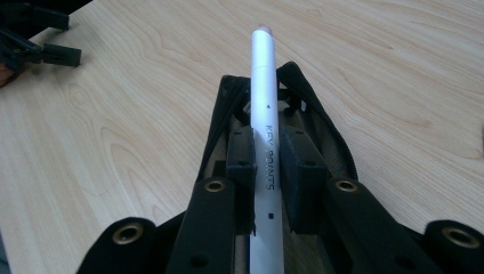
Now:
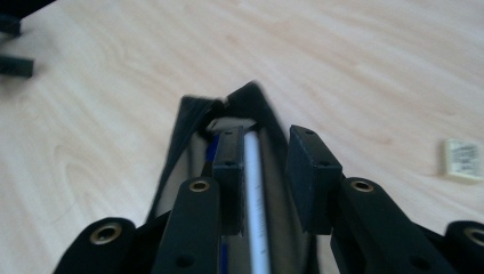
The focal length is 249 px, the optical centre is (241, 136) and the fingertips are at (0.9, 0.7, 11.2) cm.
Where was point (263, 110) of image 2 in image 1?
[302, 90]
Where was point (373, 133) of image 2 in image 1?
[410, 115]
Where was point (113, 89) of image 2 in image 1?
[151, 76]
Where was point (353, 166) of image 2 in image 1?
[388, 147]
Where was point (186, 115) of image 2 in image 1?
[226, 95]
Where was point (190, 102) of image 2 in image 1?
[230, 80]
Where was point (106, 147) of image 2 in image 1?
[146, 129]
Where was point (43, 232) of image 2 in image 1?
[93, 203]
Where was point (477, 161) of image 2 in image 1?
out of view
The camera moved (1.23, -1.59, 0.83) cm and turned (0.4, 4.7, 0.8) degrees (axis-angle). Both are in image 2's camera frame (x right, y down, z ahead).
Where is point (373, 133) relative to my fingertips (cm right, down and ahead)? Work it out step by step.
Match in image 1: (410, 115)
Lens distortion: small
Corrected for the turn = (410, 115) rotated by (-0.4, -4.7, -0.8) degrees = (381, 116)
Disparity in y = 116 - 133 = -17 px
Pixels from centre = 116 - 136 = -20 px
Depth = (focal length * move down - pixels from centre * move ahead) / disparity = (249 * (-1.59) - (-20) * 0.83) / (-17) = (-395.91 - (-16.6)) / (-17) = -379.31 / (-17) = 22.3 cm
Right of the camera = (x - centre x) * depth / focal length = (373 - 241) * 22.3 / 249 = 11.8 cm
Down from the camera = (y - centre y) * depth / focal length = (133 - 136) * 22.3 / 249 = -0.3 cm
From the fingertips = (right, down, depth) - fingertips = (11.8, -0.3, 22.3) - (0.9, 0.7, 11.2) = (10.9, -1.0, 11.1) cm
If I closed now, would that point be between the fingertips? no
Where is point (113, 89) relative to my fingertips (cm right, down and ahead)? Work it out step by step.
Match in image 1: (151, 76)
Lens distortion: small, but the point shifts too little to triangulate reliably
Depth ~ 28.2 cm
Right of the camera = (x - centre x) * depth / focal length = (113 - 241) * 28.2 / 249 = -14.5 cm
Down from the camera = (y - centre y) * depth / focal length = (89 - 136) * 28.2 / 249 = -5.3 cm
From the fingertips = (right, down, depth) - fingertips = (-14.5, -5.3, 28.2) - (0.9, 0.7, 11.2) = (-15.4, -6.0, 17.0) cm
If I closed now, would that point be between the fingertips? no
